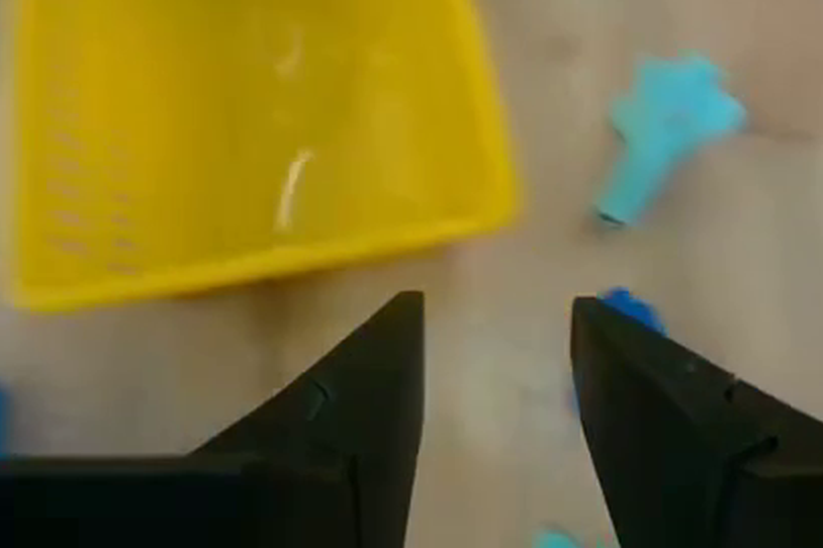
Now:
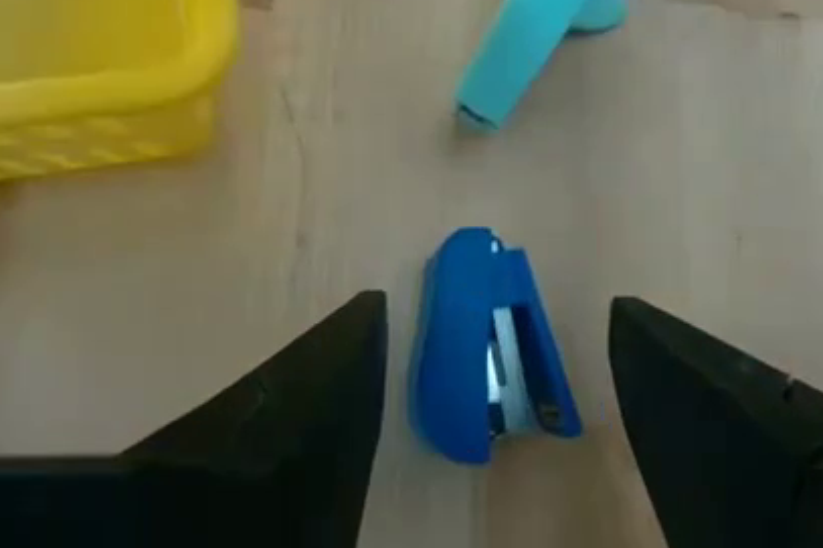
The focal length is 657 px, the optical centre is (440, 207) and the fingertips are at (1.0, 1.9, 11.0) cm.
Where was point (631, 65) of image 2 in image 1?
[708, 178]
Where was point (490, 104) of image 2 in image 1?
[622, 212]
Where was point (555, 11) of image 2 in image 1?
[660, 159]
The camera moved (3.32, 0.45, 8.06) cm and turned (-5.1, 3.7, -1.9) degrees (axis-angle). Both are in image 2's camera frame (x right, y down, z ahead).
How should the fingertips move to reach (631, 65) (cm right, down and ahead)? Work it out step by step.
Same point in image 1: (708, 178)
Lens distortion: small
Corrected for the turn = (708, 178) rotated by (5.1, -3.7, 1.9) degrees = (663, 129)
Shift in y = 129 − 65 = 64 px
Pixels from centre = 129 − 207 = -78 px
Depth = (focal length × move down − pixels from centre × move ahead) / shift = (657 × 0.45 − (-78) × 8.06) / 64 = (295.65 − (-628.68)) / 64 = 924.33 / 64 = 14.4 cm
Right of the camera = (x − centre x) × depth / focal length = (631 − 440) × 14.4 / 657 = 4.2 cm
Down from the camera = (y − centre y) × depth / focal length = (65 − 207) × 14.4 / 657 = -3.1 cm
From the fingertips = (right, down, depth) − fingertips = (4.2, -3.1, 14.4) − (1.0, 1.9, 11.0) = (3.2, -5.0, 3.4) cm
If I closed now, would that point be between the fingertips? no
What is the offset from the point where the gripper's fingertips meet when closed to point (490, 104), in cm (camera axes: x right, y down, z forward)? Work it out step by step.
Same point in image 1: (622, 212)
Lens distortion: small
Corrected for the turn = (622, 212) rotated by (5.1, -3.7, 1.9) degrees = (578, 159)
Shift in x = 578 − 490 = 88 px
Pixels from centre = 578 − 440 = 138 px
Depth = (focal length × move right − pixels from centre × move ahead) / shift = (657 × 3.32 − 138 × 8.06) / 88 = (2181.24 − 1112.28) / 88 = 1068.96 / 88 = 12.1 cm
Right of the camera = (x − centre x) × depth / focal length = (490 − 440) × 12.1 / 657 = 0.9 cm
Down from the camera = (y − centre y) × depth / focal length = (104 − 207) × 12.1 / 657 = -1.9 cm
From the fingertips = (right, down, depth) − fingertips = (0.9, -1.9, 12.1) − (1.0, 1.9, 11.0) = (-0.1, -3.8, 1.1) cm
If I closed now, would that point be between the fingertips? no
